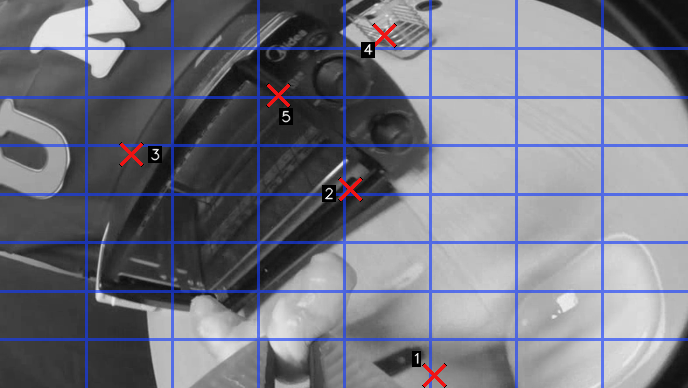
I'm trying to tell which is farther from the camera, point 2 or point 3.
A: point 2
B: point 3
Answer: B: point 3
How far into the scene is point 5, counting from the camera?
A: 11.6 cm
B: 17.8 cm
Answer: B: 17.8 cm
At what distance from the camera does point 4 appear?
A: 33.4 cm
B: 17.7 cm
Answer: A: 33.4 cm
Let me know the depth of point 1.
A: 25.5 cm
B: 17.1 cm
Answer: B: 17.1 cm
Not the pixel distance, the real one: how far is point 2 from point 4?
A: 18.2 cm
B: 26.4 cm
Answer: B: 26.4 cm
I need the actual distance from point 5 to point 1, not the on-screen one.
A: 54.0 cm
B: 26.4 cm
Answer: B: 26.4 cm
